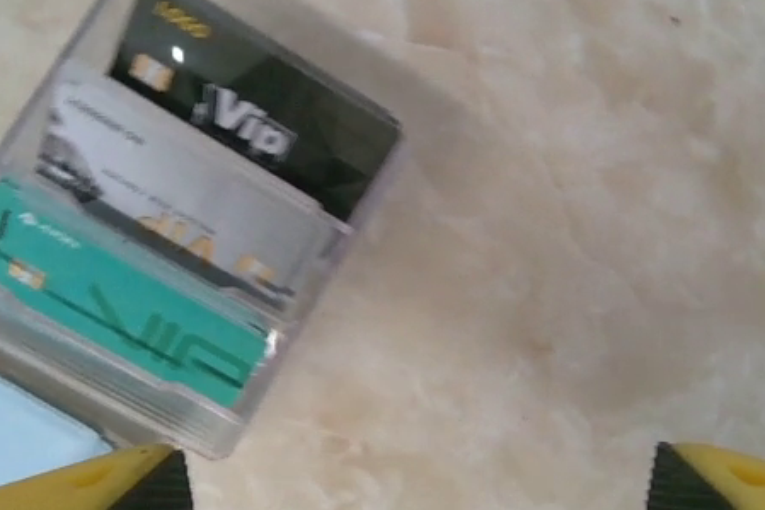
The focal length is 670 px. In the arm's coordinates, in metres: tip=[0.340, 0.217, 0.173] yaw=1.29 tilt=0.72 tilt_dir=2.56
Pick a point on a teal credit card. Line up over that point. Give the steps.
Teal credit card: at (36, 251)
Where the gripper would land: (305, 418)
Gap right in the picture ≈ -0.085 m
Gap up in the picture ≈ 0.050 m
Picture right, in the arm's axes = (cos(yaw), sin(yaw)) = (cos(1.29), sin(1.29)) = (0.277, 0.961)
Picture up, in the arm's axes = (-sin(yaw), cos(yaw)) = (-0.961, 0.277)
Move = gap right × picture right + gap up × picture up = -0.085 × (0.277, 0.961) + 0.050 × (-0.961, 0.277) = (-0.072, -0.068) m
Goal = tip + move = (0.340, 0.217) + (-0.072, -0.068) = (0.268, 0.149) m
Length of the move = √((-0.072)² + (-0.068)²) = 0.099 m
Lined up before the move (within 0.02 m)? 0.099 ≥ 0.02, so no
